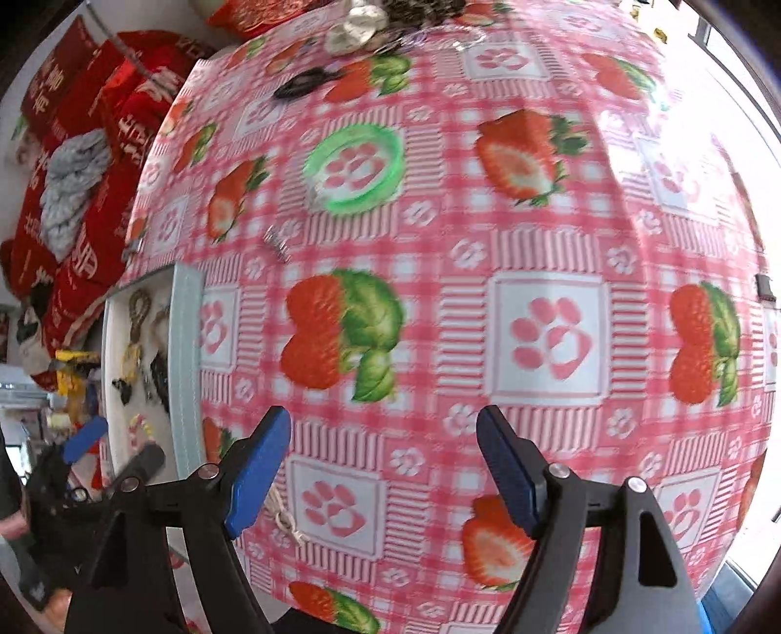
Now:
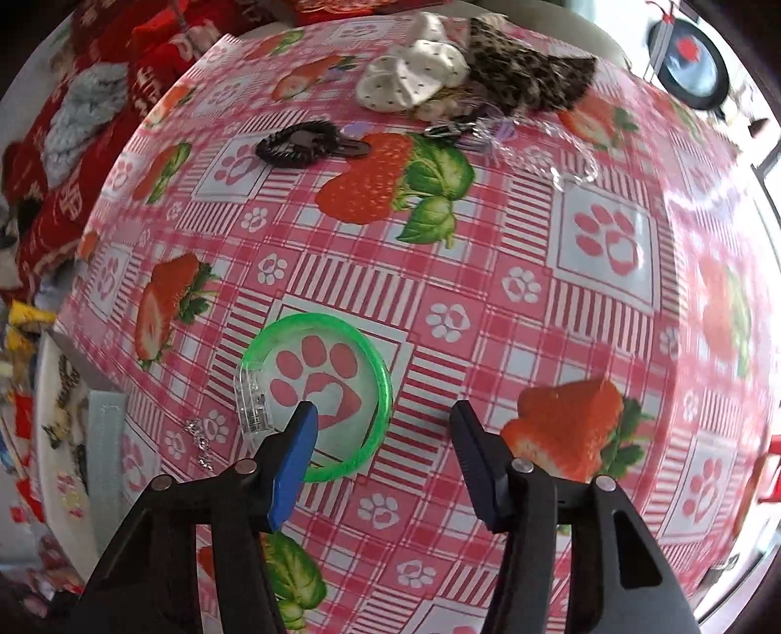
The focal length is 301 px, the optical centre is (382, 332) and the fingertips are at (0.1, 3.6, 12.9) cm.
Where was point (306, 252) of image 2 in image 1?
[329, 120]
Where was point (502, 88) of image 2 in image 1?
[410, 17]
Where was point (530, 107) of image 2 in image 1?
[431, 21]
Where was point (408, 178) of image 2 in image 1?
[373, 74]
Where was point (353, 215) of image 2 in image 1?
[348, 98]
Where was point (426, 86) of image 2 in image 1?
[366, 32]
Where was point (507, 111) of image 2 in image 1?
[419, 28]
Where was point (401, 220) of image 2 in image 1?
[378, 89]
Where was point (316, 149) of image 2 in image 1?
[313, 81]
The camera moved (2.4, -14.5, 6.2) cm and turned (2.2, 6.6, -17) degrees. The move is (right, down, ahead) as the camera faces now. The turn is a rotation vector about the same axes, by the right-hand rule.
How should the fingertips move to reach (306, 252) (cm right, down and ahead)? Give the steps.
Same point in image 1: (329, 120)
Lens distortion: too large to triangulate
Depth by eye ~ 15.4 cm
Right of the camera ~ -4.1 cm
Down from the camera ~ -4.3 cm
From the fingertips = (right, down, depth) - fingertips = (-4.1, -4.3, 15.4) - (0.1, 3.6, 12.9) = (-4.2, -7.9, 2.5) cm
Between the fingers? no
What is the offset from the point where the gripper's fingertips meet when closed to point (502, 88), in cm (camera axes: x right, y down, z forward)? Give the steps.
Same point in image 1: (410, 17)
Lens distortion: too large to triangulate
Depth by eye ~ 13.8 cm
Right of the camera ~ 8.0 cm
Down from the camera ~ -16.4 cm
From the fingertips = (right, down, depth) - fingertips = (8.0, -16.4, 13.8) - (0.1, 3.6, 12.9) = (7.9, -20.0, 0.9) cm
Between the fingers? no
